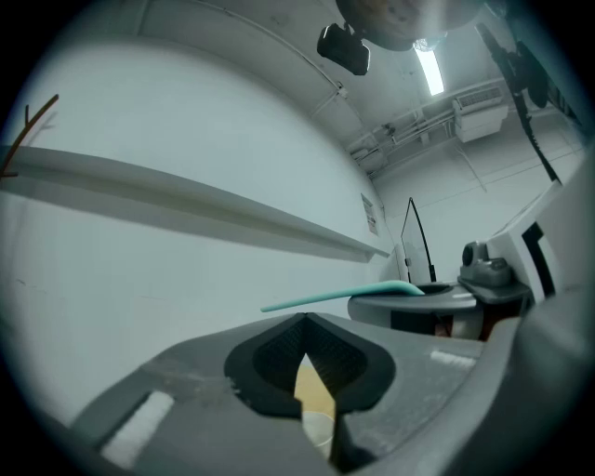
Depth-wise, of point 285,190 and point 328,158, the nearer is point 285,190.
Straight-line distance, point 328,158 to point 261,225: 103 centimetres.
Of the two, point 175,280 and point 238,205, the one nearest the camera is point 175,280.
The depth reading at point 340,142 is 179 centimetres.
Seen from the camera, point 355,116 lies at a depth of 140 centimetres.
